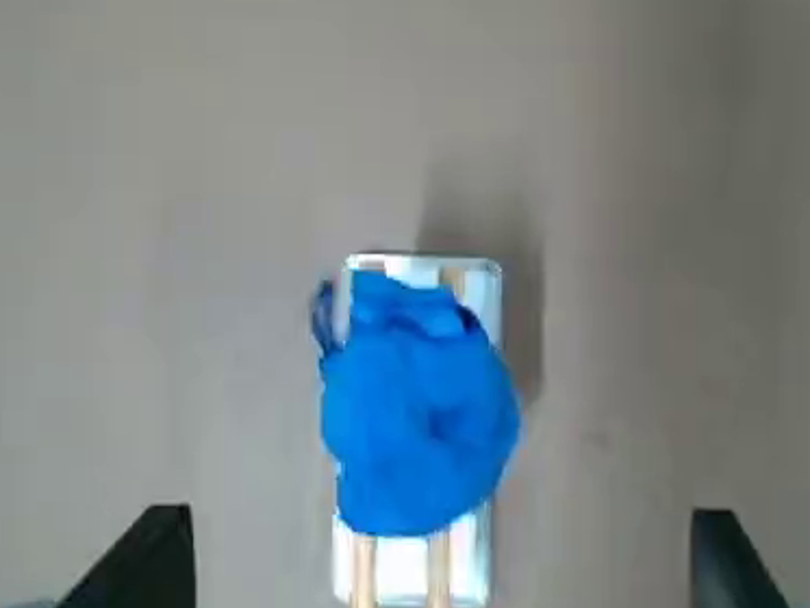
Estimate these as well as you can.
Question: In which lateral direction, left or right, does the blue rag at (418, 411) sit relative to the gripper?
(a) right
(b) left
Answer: b

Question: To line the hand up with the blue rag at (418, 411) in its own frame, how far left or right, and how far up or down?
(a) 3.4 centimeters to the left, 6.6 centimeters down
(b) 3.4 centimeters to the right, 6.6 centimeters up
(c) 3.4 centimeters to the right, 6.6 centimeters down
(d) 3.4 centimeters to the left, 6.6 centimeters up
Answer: a

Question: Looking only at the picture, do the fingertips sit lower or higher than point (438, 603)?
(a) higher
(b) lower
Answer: a

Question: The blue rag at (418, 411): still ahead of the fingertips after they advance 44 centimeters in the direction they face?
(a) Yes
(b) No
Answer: b

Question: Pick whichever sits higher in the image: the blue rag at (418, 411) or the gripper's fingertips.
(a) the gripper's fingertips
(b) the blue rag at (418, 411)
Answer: b

